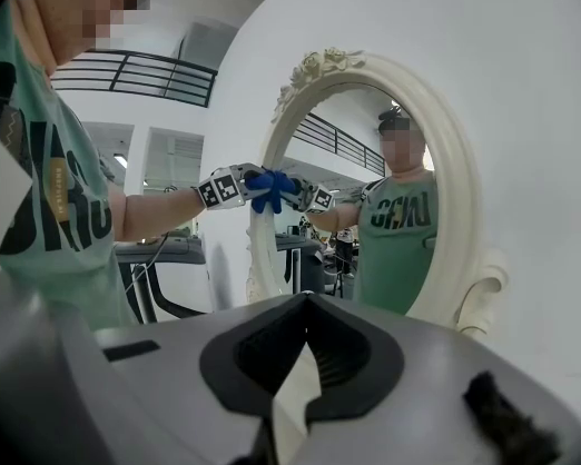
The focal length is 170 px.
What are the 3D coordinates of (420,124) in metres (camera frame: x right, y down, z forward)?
(0.159, -0.131, 0.144)

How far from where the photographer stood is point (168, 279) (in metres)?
0.694

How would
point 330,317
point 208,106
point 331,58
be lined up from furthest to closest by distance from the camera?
point 208,106
point 331,58
point 330,317

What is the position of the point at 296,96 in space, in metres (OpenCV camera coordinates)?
(0.008, -0.332, 0.332)

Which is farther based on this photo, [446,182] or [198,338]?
[446,182]

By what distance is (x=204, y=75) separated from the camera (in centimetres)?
207.0

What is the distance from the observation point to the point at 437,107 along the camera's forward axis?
12.1cm

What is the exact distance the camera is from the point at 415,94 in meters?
0.137

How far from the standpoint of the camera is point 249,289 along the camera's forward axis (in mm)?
580

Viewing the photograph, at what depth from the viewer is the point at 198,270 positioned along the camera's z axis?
2.679 feet

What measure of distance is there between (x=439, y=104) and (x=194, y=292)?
1041 mm

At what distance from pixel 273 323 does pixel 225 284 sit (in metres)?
1.079

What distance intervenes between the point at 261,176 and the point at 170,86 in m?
3.318

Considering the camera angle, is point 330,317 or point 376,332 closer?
point 376,332

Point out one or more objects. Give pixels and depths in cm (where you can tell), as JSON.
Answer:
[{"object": "mirror", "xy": [451, 185]}, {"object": "cloth", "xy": [272, 191], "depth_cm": 48.8}]

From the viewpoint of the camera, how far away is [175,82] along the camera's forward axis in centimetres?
191.5

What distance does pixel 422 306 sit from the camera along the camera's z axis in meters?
0.163

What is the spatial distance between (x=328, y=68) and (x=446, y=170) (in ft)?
0.982
